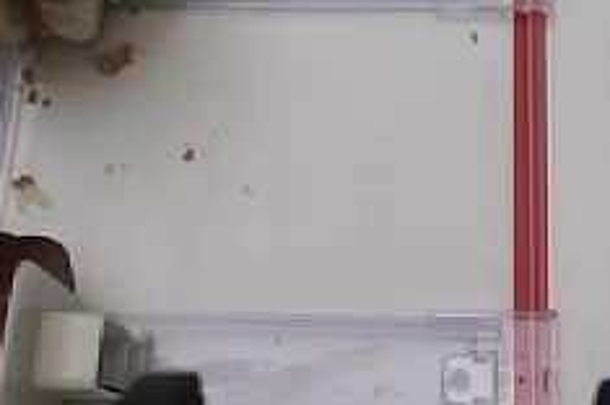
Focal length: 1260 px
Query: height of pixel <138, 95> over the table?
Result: 0.000 meters
